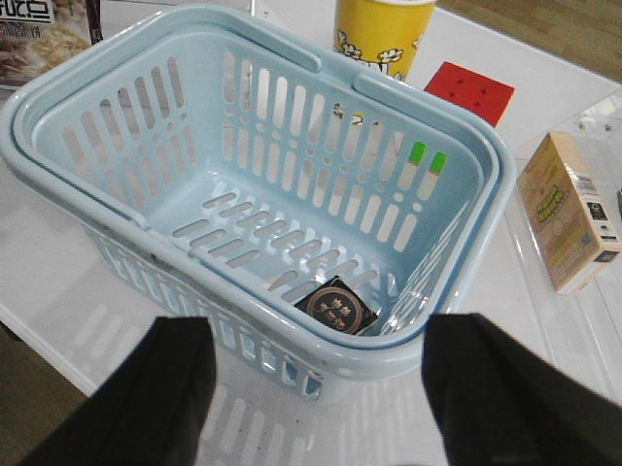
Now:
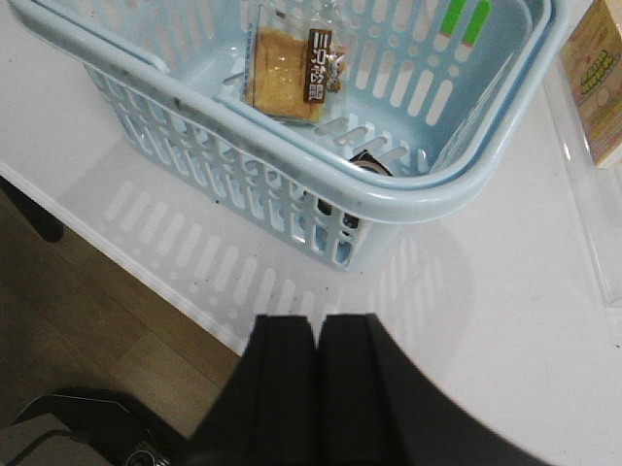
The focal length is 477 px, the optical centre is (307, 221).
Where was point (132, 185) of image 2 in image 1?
[105, 309]
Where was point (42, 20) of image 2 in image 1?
[31, 176]
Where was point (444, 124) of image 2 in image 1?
[411, 252]
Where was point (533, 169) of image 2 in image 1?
[497, 293]
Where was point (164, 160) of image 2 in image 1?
[139, 286]
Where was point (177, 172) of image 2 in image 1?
[151, 296]
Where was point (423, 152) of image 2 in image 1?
[392, 276]
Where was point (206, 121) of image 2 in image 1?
[181, 276]
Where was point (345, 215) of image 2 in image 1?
hidden
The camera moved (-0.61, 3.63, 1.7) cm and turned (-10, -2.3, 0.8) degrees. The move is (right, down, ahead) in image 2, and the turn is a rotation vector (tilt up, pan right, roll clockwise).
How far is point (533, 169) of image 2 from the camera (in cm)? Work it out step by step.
Same point in image 1: (497, 293)
Lens distortion: small
Without the rotation = (497, 293) rotated by (10, 2.3, -0.8) degrees = (518, 207)
Parallax in y = 207 − 169 = 38 px
Pixels from centre = 207 − 221 = -14 px
Depth = (focal length × move down − pixels from centre × move ahead) / parallax = (477 × 3.63 − (-14) × 1.7) / 38 = (1731.51 − (-23.8)) / 38 = 1755.31 / 38 = 46.2 cm
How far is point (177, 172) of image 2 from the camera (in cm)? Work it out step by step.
Same point in image 1: (151, 296)
Lens distortion: small
Without the rotation = (151, 296) rotated by (10, 2.3, -0.8) degrees = (174, 214)
Parallax in y = 214 − 172 = 42 px
Pixels from centre = 214 − 221 = -7 px
Depth = (focal length × move down − pixels from centre × move ahead) / parallax = (477 × 3.63 − (-7) × 1.7) / 42 = (1731.51 − (-11.9)) / 42 = 1743.41 / 42 = 41.5 cm
